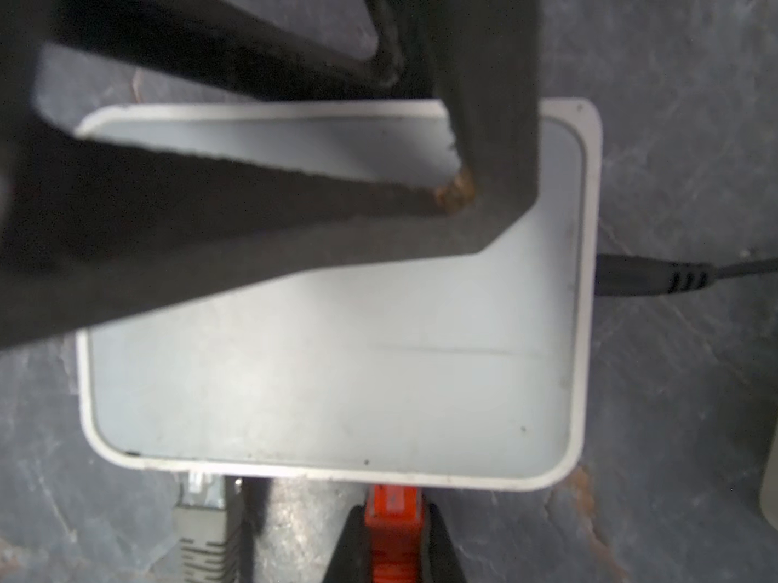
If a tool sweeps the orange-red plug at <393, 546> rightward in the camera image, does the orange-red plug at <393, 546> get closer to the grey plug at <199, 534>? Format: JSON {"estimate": "no"}
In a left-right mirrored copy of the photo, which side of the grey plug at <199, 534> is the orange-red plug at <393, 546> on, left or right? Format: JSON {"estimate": "left"}
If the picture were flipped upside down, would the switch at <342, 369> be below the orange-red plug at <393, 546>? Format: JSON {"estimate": "yes"}
